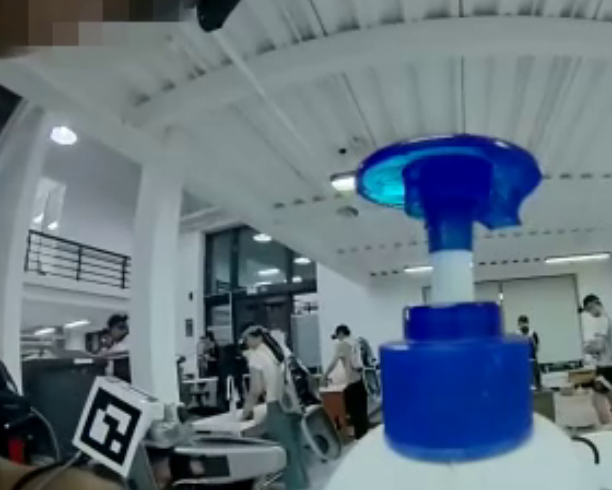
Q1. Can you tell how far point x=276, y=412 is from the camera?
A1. roughly 2522 mm

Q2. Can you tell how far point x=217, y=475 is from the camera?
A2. roughly 279 mm

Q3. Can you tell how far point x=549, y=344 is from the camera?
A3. roughly 4772 mm

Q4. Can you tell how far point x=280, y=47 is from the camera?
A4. roughly 1990 mm

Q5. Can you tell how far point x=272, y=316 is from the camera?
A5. roughly 7408 mm

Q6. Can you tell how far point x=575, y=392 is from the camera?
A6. roughly 2779 mm

